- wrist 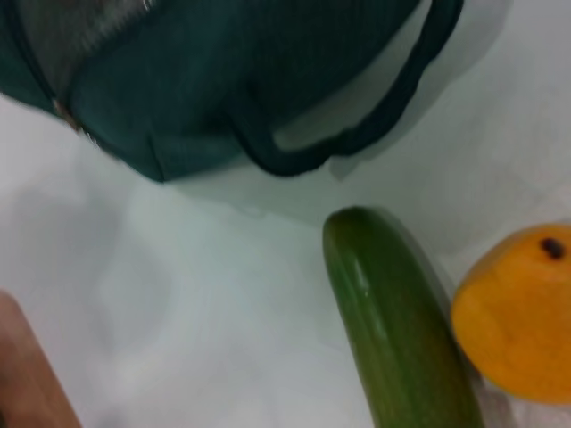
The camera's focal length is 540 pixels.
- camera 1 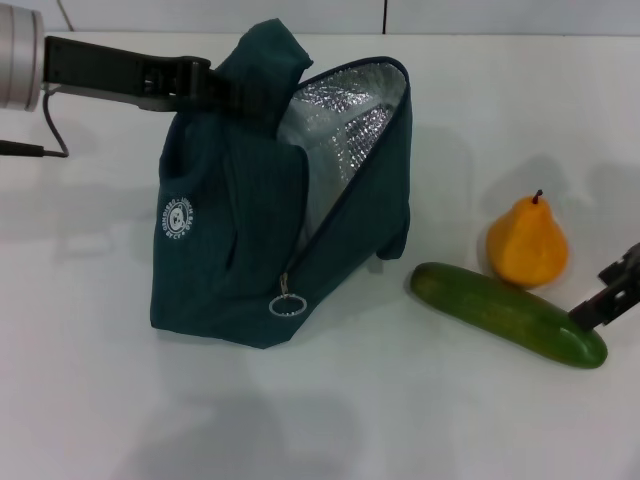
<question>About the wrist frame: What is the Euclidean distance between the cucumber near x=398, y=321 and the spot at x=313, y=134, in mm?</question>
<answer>I'd say 142 mm.</answer>
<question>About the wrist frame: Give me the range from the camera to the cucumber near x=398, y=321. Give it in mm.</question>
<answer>Depth: 253 mm.</answer>
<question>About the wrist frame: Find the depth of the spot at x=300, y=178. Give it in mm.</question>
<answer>Maybe 342 mm.</answer>
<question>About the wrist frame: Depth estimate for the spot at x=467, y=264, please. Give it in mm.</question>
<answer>Close to 283 mm.</answer>
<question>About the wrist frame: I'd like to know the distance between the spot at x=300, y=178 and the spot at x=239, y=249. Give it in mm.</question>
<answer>I get 60 mm.</answer>
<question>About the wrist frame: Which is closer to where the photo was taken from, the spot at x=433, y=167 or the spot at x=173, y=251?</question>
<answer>Should be the spot at x=433, y=167.</answer>
